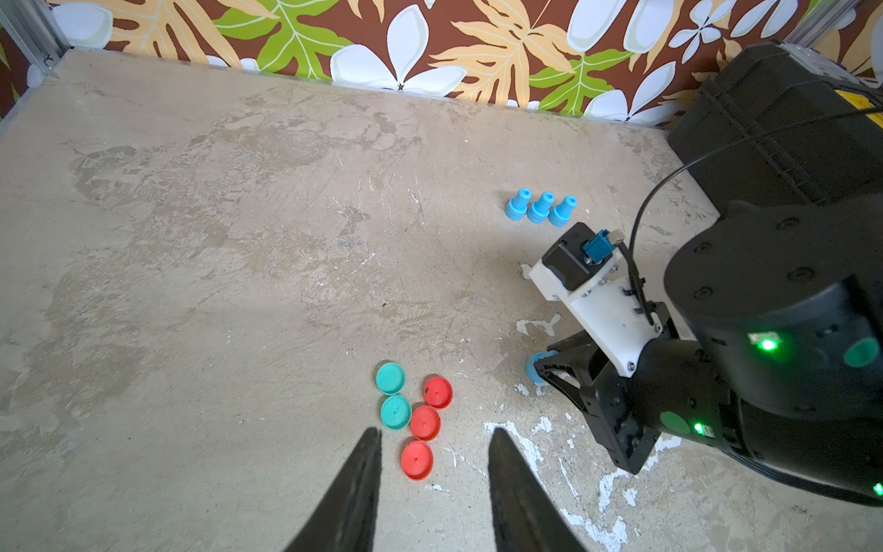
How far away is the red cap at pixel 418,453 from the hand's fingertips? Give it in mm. About 186 mm from the red cap at pixel 418,453.
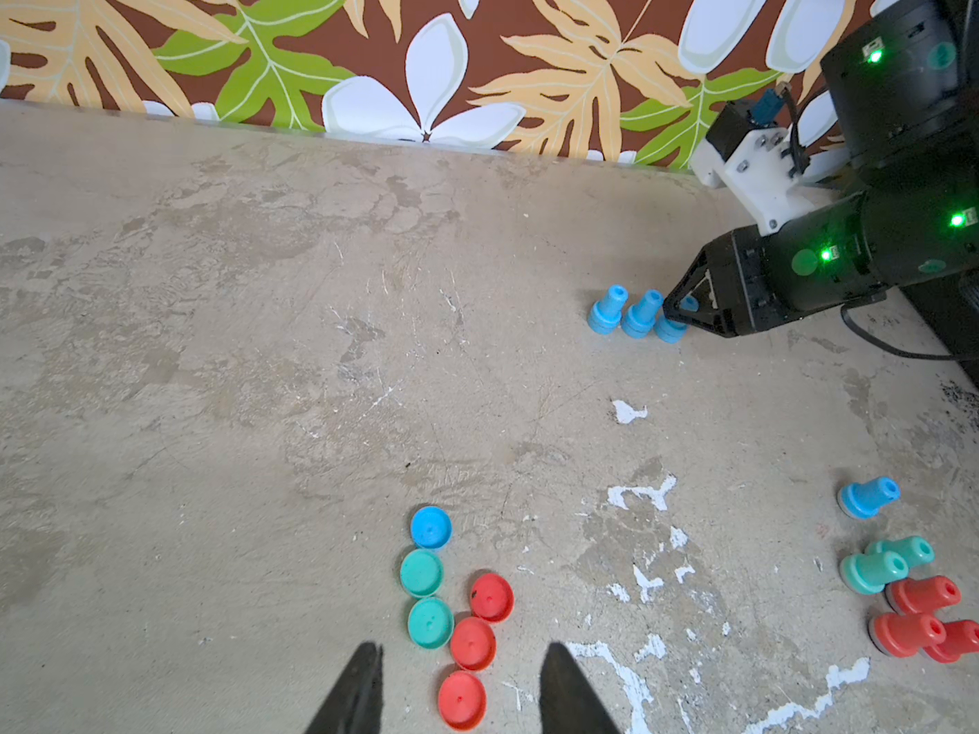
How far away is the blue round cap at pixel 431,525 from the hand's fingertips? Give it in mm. About 205 mm from the blue round cap at pixel 431,525.
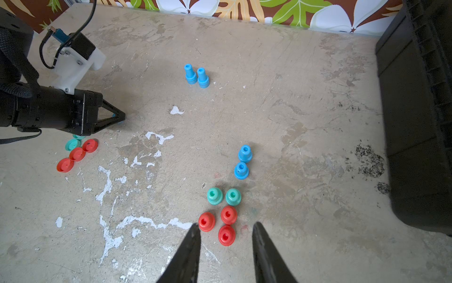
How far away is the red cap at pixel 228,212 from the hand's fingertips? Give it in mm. About 149 mm from the red cap at pixel 228,212.
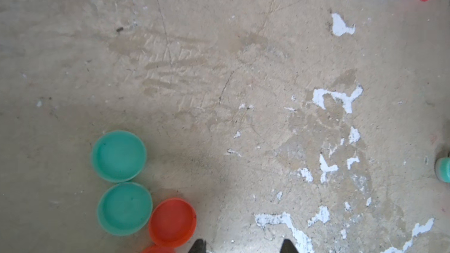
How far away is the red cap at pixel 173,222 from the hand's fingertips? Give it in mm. About 50 mm from the red cap at pixel 173,222.
